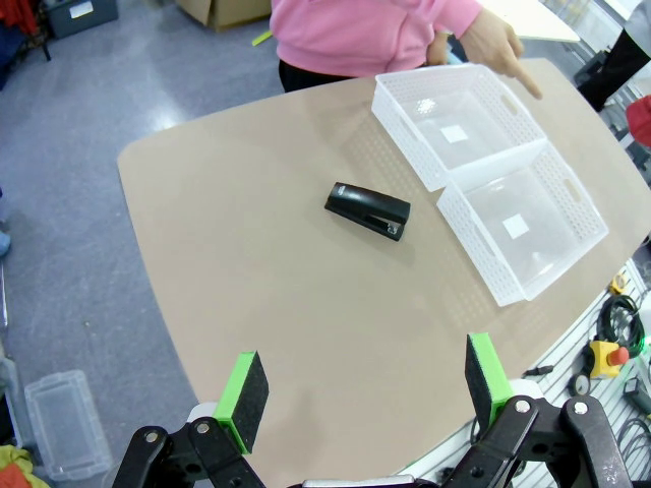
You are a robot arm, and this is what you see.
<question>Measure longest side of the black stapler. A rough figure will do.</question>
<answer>roughly 112 mm</answer>
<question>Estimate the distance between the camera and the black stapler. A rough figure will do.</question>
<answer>roughly 500 mm</answer>
